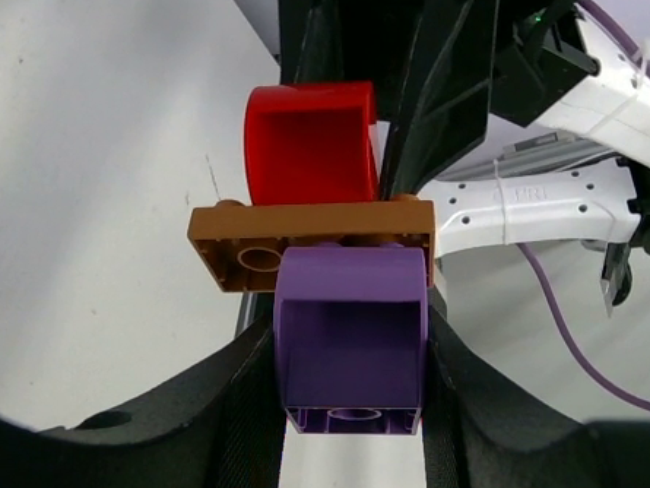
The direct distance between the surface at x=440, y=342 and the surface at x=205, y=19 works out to 53.9 centimeters.
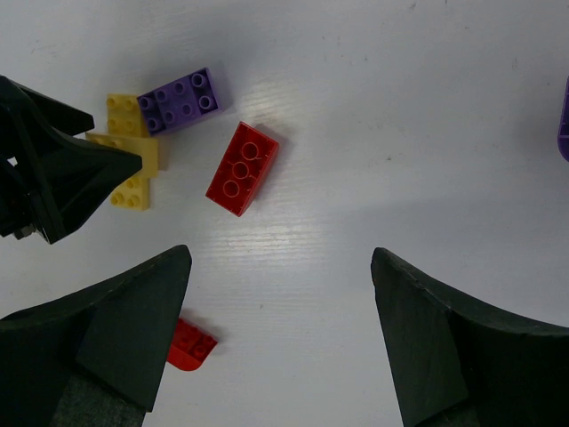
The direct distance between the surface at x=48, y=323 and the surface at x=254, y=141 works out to 20.0 centimeters.
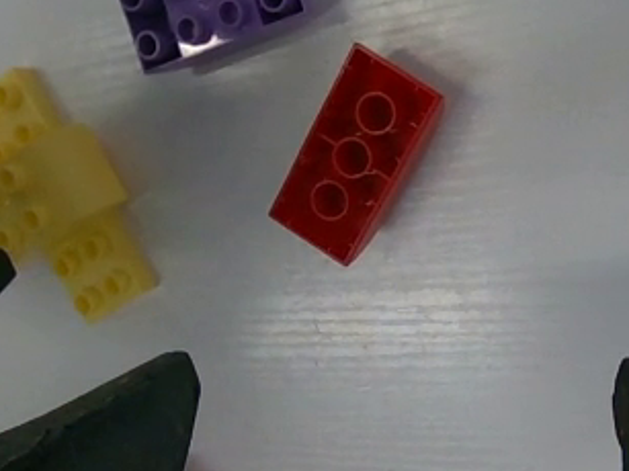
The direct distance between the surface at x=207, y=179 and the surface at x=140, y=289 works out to 5.0 centimeters.
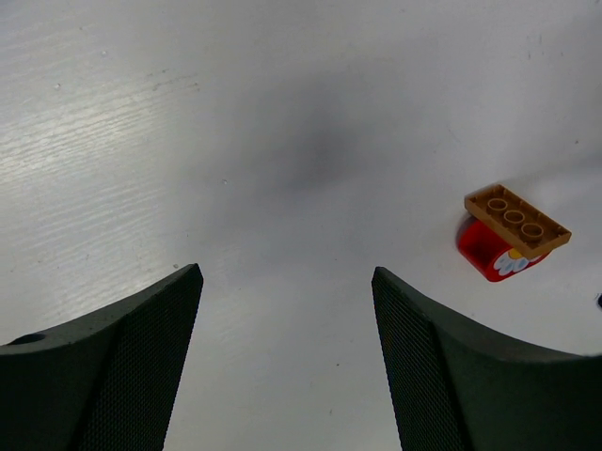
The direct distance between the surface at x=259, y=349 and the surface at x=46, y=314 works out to 13.9 centimeters.
